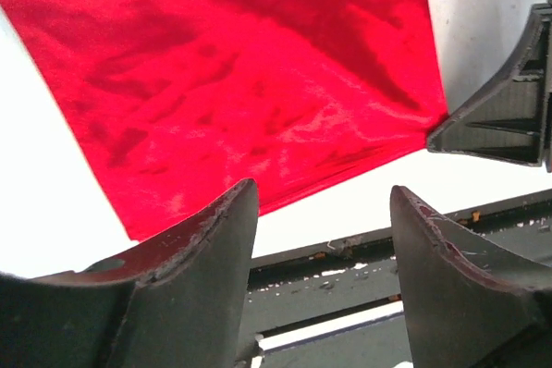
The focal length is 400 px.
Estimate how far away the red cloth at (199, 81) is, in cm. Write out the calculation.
Real size ≈ 26.0 cm
Edges: (46, 81), (439, 81)
Size in pixels = 439 - 46 = 393 px
Distance from the camera = focal length × real size / size in pixels = 400 × 26.0 / 393 = 26.5 cm
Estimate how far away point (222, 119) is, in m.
0.262
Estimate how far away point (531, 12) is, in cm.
25.3
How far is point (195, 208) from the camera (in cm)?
27.1
